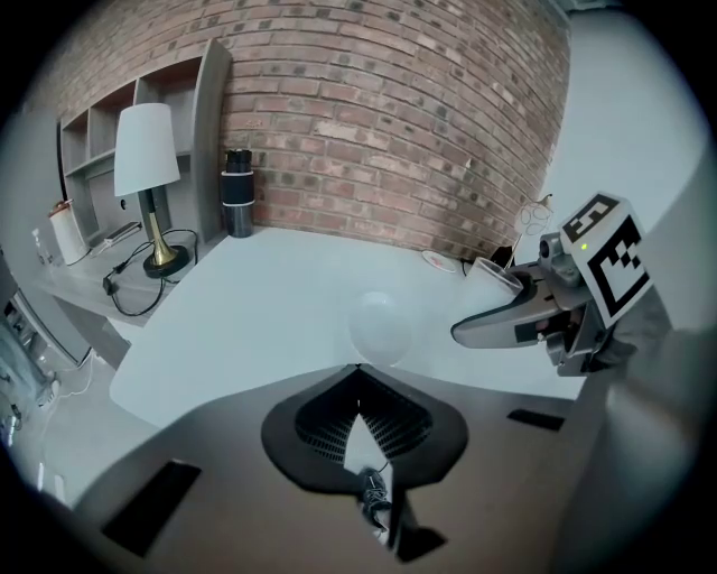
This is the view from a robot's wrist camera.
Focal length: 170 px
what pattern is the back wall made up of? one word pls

brick

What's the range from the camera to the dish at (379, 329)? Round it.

Approximately 0.30 m.

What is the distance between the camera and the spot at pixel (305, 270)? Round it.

0.39 m.

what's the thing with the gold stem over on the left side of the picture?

a table lamp

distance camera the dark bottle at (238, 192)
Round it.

About 0.36 m from the camera.

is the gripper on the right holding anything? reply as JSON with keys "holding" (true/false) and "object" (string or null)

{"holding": true, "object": "white cup"}

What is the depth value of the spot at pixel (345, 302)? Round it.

I'd estimate 0.34 m.

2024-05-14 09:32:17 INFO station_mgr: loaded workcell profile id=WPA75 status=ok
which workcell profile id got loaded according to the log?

WPA75

